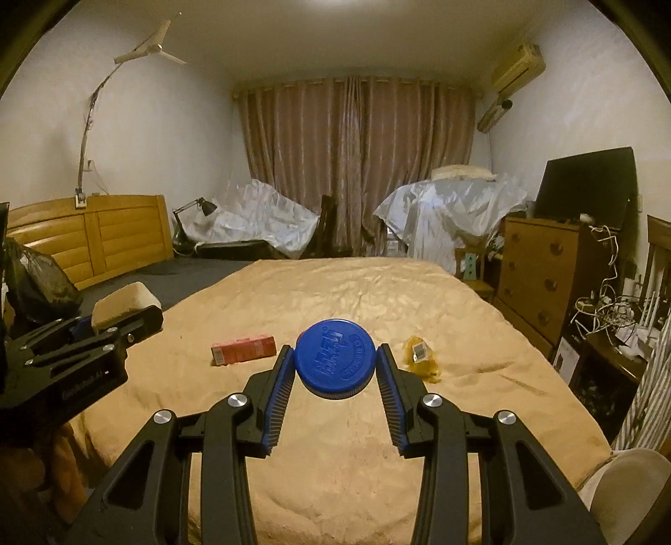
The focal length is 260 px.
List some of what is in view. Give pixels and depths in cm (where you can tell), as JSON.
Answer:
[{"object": "crumpled yellow wrapper", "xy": [421, 356], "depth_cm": 42.0}, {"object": "black plastic bag", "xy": [38, 285]}, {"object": "wooden dresser", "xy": [541, 268], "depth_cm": 107.0}, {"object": "red carton", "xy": [243, 349], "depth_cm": 47.2}, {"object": "round blue lid", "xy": [335, 356], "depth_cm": 10.8}, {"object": "sponge", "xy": [126, 302], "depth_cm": 12.3}]

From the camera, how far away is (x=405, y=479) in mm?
221

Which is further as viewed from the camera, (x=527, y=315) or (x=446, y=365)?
(x=527, y=315)

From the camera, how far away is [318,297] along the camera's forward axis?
2.857 feet

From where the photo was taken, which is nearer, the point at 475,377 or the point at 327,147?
the point at 475,377

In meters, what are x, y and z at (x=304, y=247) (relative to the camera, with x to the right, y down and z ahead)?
(-0.270, -0.327, 2.223)

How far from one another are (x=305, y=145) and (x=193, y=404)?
2.744 meters

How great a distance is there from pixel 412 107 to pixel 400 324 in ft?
8.814

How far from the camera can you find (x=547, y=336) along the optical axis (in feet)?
3.186

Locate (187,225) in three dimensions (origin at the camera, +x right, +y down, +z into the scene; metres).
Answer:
(-1.259, -0.504, 1.893)

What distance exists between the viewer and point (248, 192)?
2348 millimetres

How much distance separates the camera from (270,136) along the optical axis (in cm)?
249.7

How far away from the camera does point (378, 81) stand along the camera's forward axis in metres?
2.197

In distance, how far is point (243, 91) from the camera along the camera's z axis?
2.346m

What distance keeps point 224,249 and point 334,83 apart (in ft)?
7.254

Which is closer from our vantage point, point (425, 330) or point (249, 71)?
point (425, 330)

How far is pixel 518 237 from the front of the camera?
1.333 m

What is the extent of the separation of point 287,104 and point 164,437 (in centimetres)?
315.5
